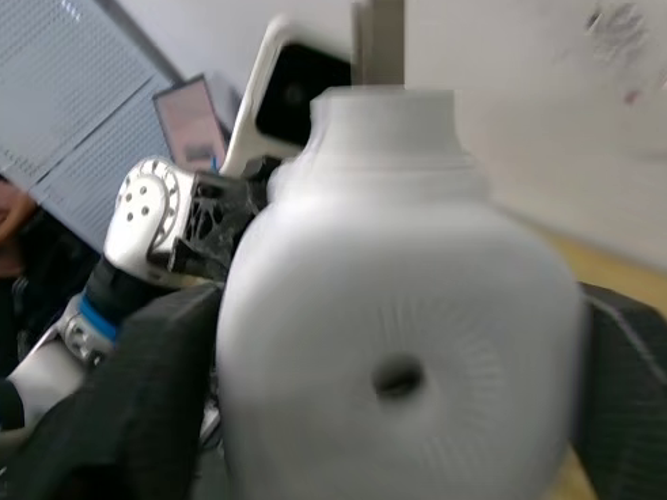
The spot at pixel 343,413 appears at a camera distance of 82 millimeters.
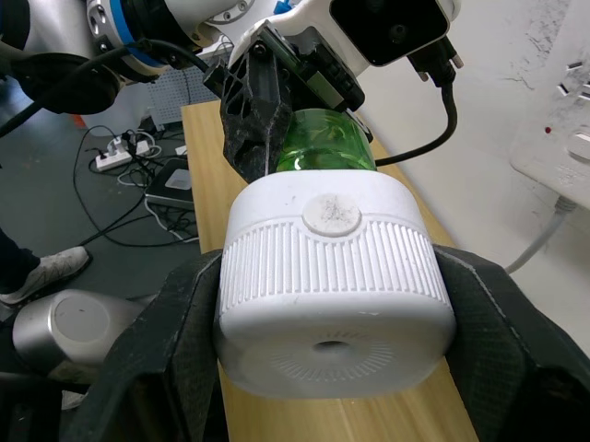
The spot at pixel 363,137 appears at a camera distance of 141 millimeters.
